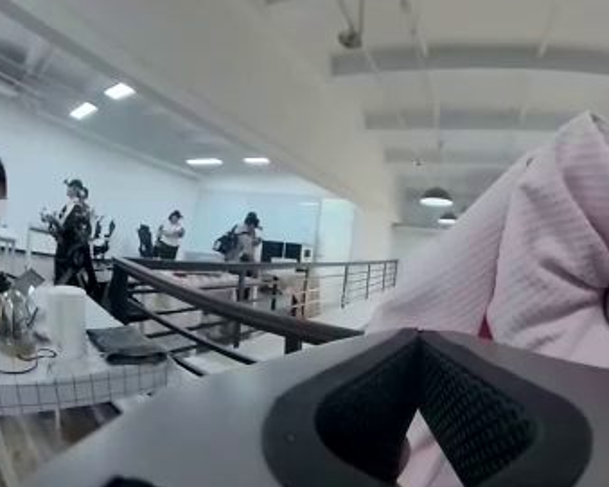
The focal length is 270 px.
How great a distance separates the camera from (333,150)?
400.3 centimetres

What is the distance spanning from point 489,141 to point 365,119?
8.167ft

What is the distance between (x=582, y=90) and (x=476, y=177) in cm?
289.7

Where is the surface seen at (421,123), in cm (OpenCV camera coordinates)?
(193.1, -211.8, 412.2)

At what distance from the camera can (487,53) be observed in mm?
2211

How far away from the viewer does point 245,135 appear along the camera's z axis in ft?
8.530

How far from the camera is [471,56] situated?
233.7cm

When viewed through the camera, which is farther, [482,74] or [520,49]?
[482,74]

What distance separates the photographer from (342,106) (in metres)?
3.980

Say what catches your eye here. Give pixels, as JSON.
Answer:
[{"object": "garment", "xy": [573, 247]}]

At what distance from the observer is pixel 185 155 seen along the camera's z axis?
6304 mm

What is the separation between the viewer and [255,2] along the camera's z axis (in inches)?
83.27

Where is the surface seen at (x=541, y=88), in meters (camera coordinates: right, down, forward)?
(3.149, -2.164, 2.376)

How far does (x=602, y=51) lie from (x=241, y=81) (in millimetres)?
4120

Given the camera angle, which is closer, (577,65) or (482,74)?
(577,65)

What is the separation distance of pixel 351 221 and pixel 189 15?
13.908ft

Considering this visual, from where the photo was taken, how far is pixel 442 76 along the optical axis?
292.7cm
